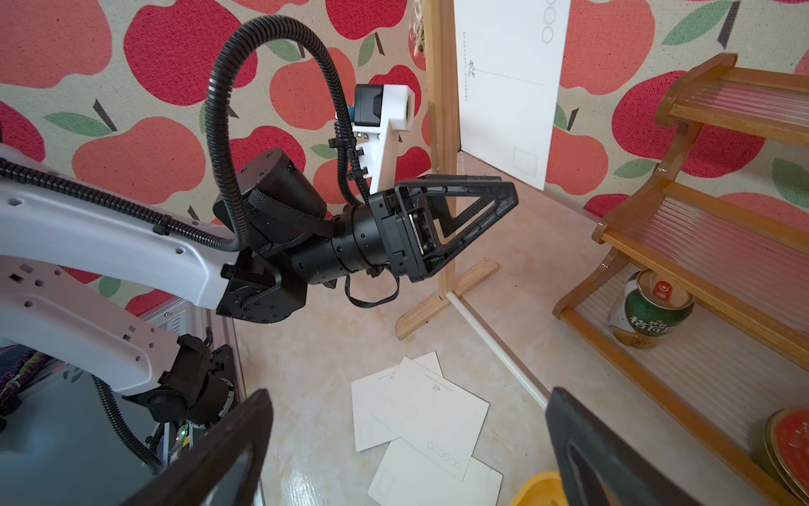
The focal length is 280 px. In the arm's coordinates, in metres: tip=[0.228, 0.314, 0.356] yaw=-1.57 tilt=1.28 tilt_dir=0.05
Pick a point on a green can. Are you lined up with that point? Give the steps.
Green can: at (653, 306)
Going straight down, the gripper lands: below the picture
Error right in the picture ≈ 0.250 m
Error up in the picture ≈ 0.160 m
Picture right, in the arm's axes = (cos(yaw), sin(yaw)) = (cos(-1.57), sin(-1.57)) = (0.001, -1.000)
Picture up, in the arm's axes = (-sin(yaw), cos(yaw)) = (1.000, 0.001)
Move = error right × picture right + error up × picture up = 0.250 × (0.001, -1.000) + 0.160 × (1.000, 0.001) = (0.160, -0.250) m
New position = tip + move = (0.228, 0.314) + (0.160, -0.250) = (0.388, 0.064) m
Length of the move = √(0.160² + (-0.250)²) = 0.297 m
Lined up (within 0.02 m)? 0.297 ≥ 0.02, so no
